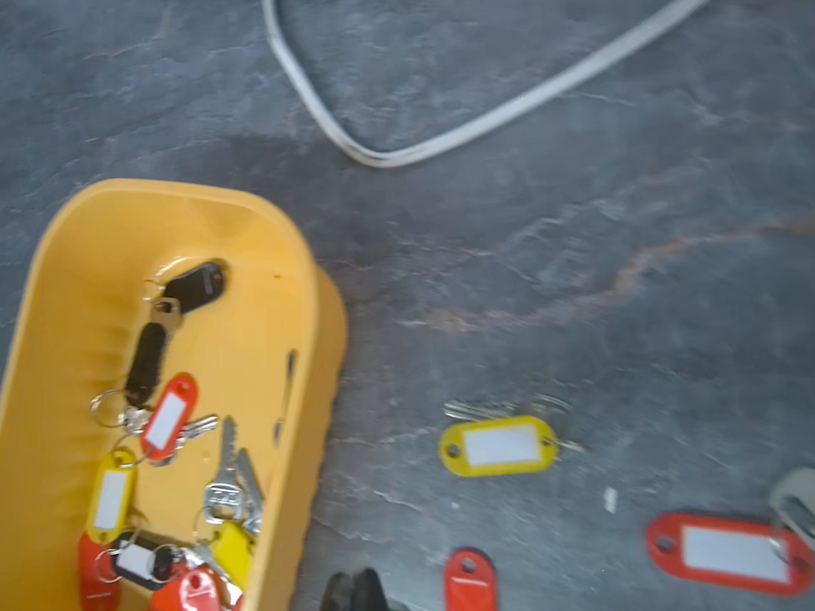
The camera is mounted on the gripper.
<question>How big is the yellow tag at column 501, row 446 along its longest side (inches)? Return JSON.</question>
<answer>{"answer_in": 2}</answer>
